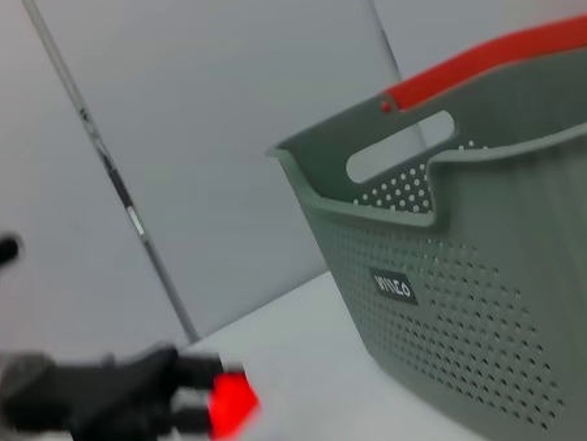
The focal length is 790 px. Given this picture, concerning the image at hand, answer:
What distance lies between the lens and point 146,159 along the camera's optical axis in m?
0.869

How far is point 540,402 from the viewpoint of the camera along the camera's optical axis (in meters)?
0.408

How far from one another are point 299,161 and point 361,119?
0.232 ft

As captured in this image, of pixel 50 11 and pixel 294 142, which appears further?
pixel 50 11

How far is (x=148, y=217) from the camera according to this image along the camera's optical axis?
0.879 metres

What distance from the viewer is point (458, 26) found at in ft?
2.628

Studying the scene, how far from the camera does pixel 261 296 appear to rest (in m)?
0.930

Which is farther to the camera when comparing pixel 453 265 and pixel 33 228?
pixel 33 228

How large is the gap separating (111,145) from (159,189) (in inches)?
2.81

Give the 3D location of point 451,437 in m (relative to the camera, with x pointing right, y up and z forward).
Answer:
(0.103, -0.140, 0.520)

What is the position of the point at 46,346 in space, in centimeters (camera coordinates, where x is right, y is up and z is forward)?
(-26.7, -13.6, 86.9)

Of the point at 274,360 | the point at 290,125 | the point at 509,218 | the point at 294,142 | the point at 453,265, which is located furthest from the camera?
the point at 290,125

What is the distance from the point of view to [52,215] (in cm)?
85.0

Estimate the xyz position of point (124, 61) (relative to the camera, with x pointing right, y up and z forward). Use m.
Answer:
(-0.182, 0.171, 0.846)

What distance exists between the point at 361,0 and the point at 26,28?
373 mm

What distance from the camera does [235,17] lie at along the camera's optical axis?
87.2cm

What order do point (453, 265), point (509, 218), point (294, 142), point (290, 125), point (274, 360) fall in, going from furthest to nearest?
point (290, 125)
point (274, 360)
point (294, 142)
point (453, 265)
point (509, 218)

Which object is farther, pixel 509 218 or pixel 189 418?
pixel 189 418

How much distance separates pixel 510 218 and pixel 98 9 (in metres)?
0.606

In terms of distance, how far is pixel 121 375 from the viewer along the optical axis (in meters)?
0.492

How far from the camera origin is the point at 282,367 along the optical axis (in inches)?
29.09

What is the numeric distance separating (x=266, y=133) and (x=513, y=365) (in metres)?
0.539

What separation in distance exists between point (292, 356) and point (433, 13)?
385mm
